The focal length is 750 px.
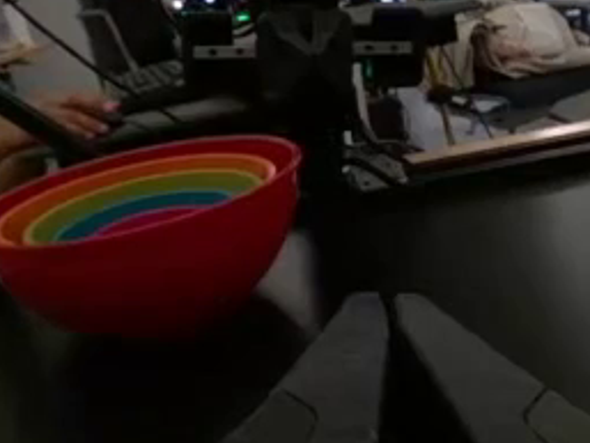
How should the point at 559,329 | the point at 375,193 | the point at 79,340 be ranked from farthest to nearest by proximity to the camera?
the point at 375,193
the point at 79,340
the point at 559,329

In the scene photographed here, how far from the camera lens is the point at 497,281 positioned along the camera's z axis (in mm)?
540

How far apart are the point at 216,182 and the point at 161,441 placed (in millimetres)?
266

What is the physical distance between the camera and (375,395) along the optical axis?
0.074 meters

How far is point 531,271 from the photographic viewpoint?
54.2cm

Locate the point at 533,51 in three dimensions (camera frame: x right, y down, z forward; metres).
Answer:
(0.868, -0.618, 2.681)

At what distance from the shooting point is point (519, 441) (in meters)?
0.064

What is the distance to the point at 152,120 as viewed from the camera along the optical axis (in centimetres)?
111.5

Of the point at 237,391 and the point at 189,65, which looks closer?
the point at 237,391

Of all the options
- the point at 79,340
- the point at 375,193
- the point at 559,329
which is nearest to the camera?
the point at 559,329

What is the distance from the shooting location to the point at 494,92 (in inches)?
105.30

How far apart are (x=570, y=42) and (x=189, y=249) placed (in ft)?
8.543

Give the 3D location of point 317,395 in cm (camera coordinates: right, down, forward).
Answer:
(0.2, 1.7, 7.4)

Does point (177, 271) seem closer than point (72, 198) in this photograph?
Yes

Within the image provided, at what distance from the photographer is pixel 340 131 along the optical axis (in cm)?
74.8

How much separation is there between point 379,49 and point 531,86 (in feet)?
7.357

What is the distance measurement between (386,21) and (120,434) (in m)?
0.366

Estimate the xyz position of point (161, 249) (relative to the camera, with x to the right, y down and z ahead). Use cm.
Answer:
(-8.2, 1.7, 46.3)

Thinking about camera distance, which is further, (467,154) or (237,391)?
(467,154)

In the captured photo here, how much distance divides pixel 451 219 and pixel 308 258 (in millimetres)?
135

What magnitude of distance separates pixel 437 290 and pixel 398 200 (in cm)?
21.0

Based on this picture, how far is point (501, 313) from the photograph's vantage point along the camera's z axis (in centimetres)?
49.5

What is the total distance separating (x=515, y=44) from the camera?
2.698m
